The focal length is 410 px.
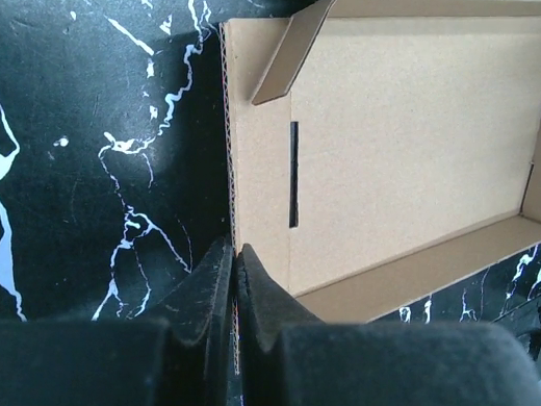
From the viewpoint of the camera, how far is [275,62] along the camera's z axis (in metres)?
0.151

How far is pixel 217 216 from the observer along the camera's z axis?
171mm

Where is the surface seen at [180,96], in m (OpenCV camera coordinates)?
(-0.033, -0.039, 0.145)

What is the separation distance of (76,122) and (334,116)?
105mm

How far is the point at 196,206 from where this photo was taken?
0.539ft

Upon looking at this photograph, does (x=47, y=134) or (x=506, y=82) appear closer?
(x=47, y=134)

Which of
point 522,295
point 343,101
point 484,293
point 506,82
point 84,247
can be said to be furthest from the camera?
point 522,295

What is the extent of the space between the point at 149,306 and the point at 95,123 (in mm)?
80

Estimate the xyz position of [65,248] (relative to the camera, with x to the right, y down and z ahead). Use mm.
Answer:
(-74, 16, 142)

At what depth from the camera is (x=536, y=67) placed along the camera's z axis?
0.249m

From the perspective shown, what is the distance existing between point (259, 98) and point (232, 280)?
0.069m

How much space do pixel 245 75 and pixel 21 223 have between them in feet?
0.307

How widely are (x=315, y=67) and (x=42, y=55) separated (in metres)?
0.100

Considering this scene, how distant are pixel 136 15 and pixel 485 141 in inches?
8.18

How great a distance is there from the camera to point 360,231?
0.214 meters

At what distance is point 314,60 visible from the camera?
0.165 meters

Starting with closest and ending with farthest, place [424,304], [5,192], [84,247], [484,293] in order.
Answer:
[5,192]
[84,247]
[424,304]
[484,293]

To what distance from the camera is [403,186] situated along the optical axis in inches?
8.66

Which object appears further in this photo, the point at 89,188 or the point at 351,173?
the point at 351,173

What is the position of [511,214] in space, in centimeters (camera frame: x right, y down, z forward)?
(16.6, 0.8, 29.3)

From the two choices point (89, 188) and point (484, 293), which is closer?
point (89, 188)

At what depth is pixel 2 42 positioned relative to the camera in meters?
0.111

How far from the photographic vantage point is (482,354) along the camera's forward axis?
0.033 metres
